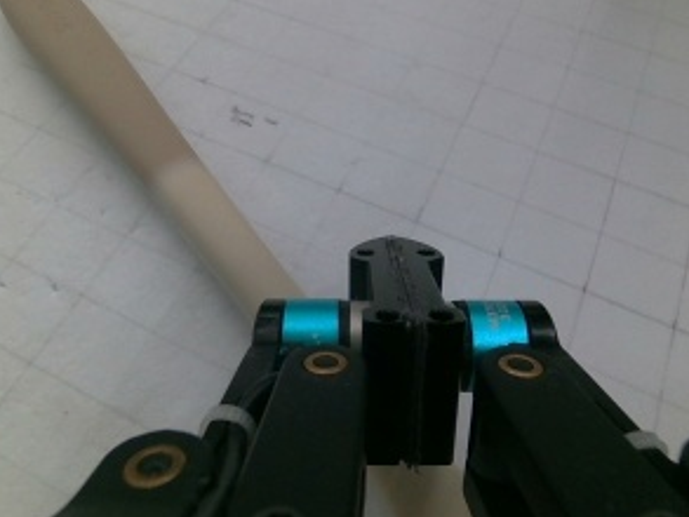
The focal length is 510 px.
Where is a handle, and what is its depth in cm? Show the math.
Position in the image: (52, 19)
Opposite edges: (124, 154), (167, 119)
Apparent size = sqrt((167 - 124)**2 + (154 - 119)**2) = 55 px
True size ~ 1.7 cm
Distance from the camera = focal length * true size / apparent size = 510 * 1.7 / 55 = 15.8 cm
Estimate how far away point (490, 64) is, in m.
0.17
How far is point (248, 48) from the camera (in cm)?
17.3
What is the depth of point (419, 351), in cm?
7.1
